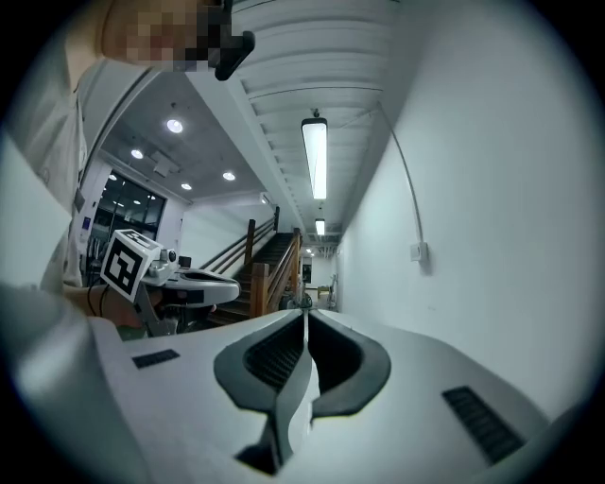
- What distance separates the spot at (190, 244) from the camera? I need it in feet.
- 7.0 feet
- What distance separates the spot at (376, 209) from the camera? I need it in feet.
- 4.2 feet
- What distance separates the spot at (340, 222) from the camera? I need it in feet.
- 12.8 feet
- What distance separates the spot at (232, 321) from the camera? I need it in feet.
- 6.8 feet
